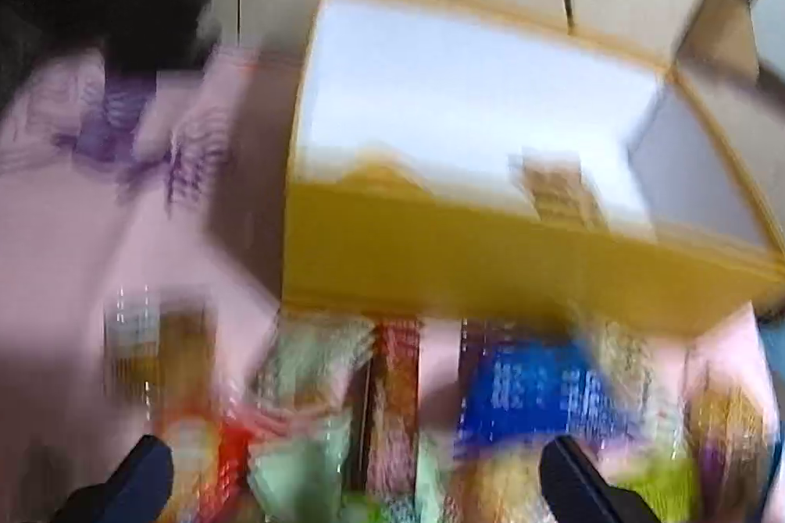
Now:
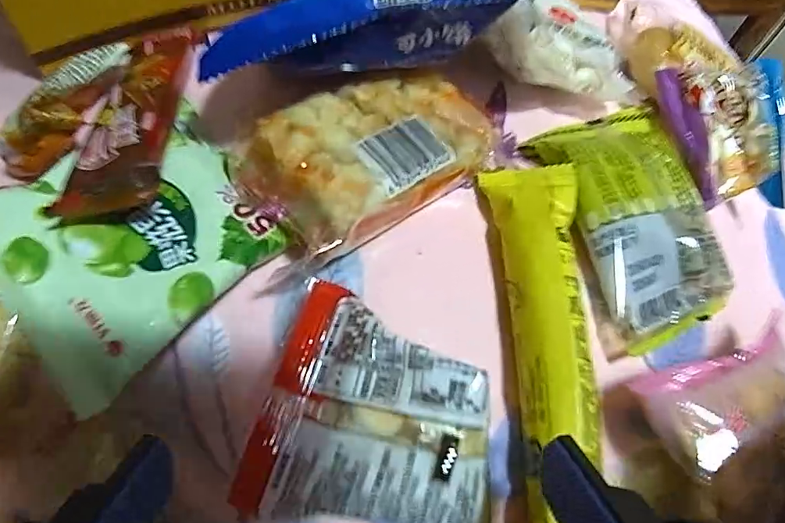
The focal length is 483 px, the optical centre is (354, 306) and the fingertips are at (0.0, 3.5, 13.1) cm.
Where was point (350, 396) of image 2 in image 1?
out of view
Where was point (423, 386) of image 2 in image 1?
out of view
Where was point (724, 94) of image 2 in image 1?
[742, 448]
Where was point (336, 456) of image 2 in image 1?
out of view
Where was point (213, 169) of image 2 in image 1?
[431, 476]
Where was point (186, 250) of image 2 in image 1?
out of view
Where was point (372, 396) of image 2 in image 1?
out of view
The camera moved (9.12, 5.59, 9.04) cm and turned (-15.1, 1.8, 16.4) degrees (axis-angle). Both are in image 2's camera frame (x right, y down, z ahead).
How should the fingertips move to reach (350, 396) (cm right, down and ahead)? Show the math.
Same point in image 1: out of view, so can't triangulate
Depth by eye ≈ 12.8 cm
Right of the camera = (x - centre x) * depth / focal length = (350 - 354) * 12.8 / 483 = -0.1 cm
Down from the camera = (y - centre y) * depth / focal length = (396 - 306) * 12.8 / 483 = 2.4 cm
From the fingertips = (right, down, depth) - fingertips = (-0.1, 2.4, 12.8) - (0.0, 3.5, 13.1) = (-0.1, -1.1, -0.3) cm
Between the fingers? maybe
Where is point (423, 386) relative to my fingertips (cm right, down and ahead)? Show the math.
Same point in image 1: out of view, so can't triangulate
Depth by eye ≈ 12.2 cm
Right of the camera = (x - centre x) * depth / focal length = (423 - 354) * 12.2 / 483 = 1.7 cm
Down from the camera = (y - centre y) * depth / focal length = (386 - 306) * 12.2 / 483 = 2.0 cm
From the fingertips = (right, down, depth) - fingertips = (1.7, 2.0, 12.2) - (0.0, 3.5, 13.1) = (1.7, -1.5, -0.9) cm
Between the fingers? maybe
